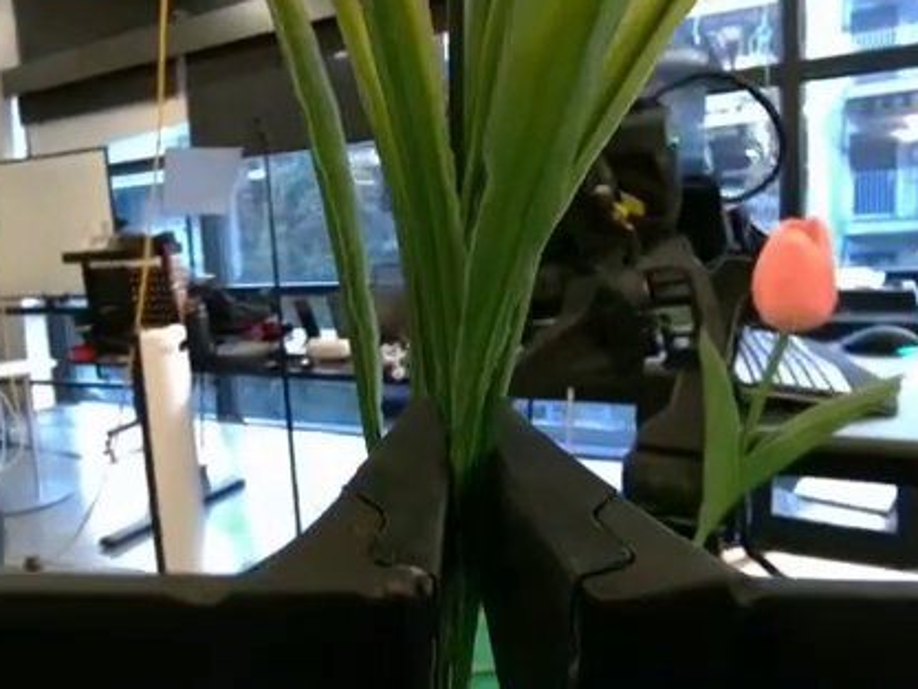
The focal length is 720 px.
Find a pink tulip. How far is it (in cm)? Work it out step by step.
Location: (793, 269)
Endpoints: (794, 216), (794, 333)
Size in pixels = 333 - 216 = 117 px
Actual size: about 5.1 cm
Distance from the camera = focal length * actual size / size in pixels = 720 * 5.1 / 117 = 31.4 cm
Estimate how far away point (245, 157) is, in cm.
389.8
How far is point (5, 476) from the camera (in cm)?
368.3
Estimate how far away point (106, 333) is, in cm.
252.0
